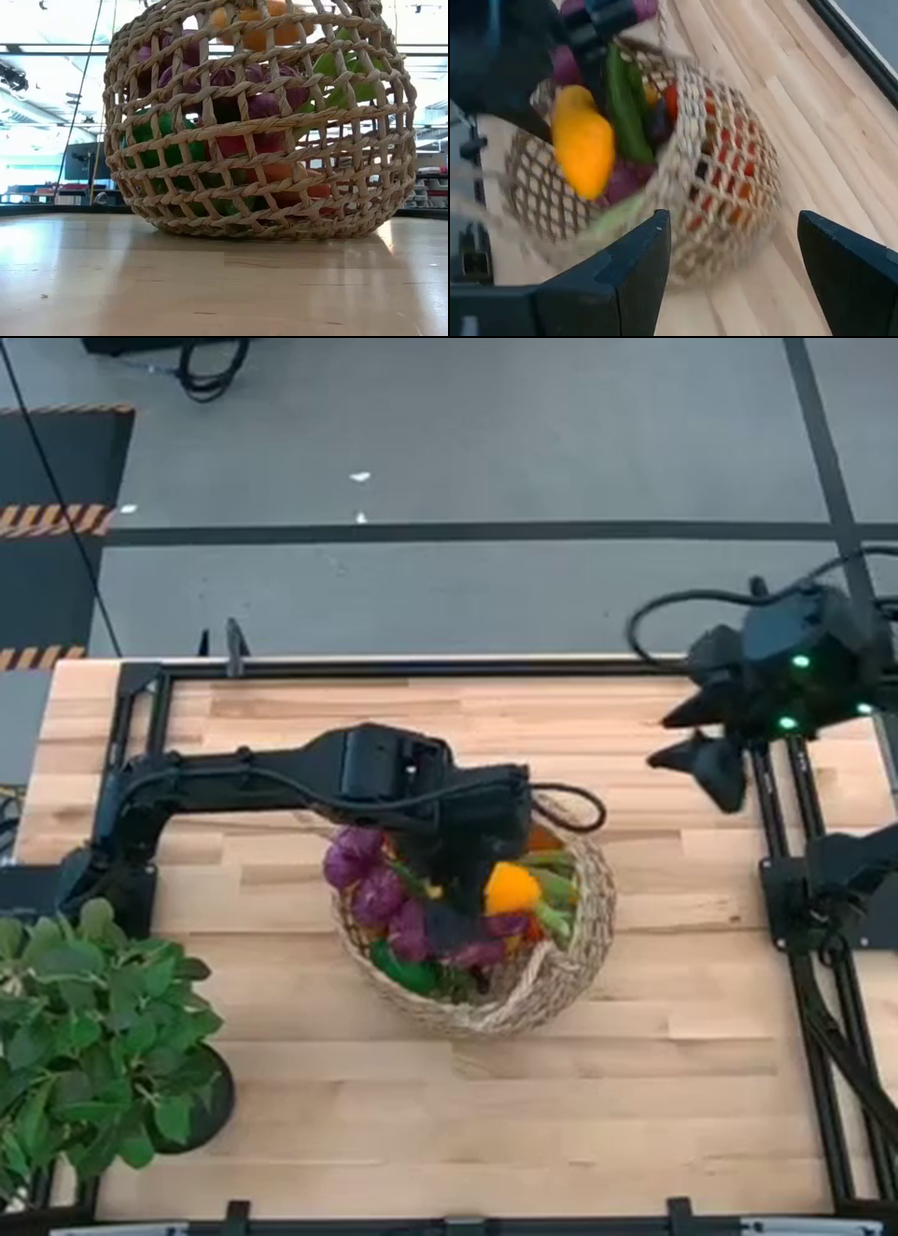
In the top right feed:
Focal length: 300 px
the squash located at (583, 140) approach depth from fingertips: 17.1 cm
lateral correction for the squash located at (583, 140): left
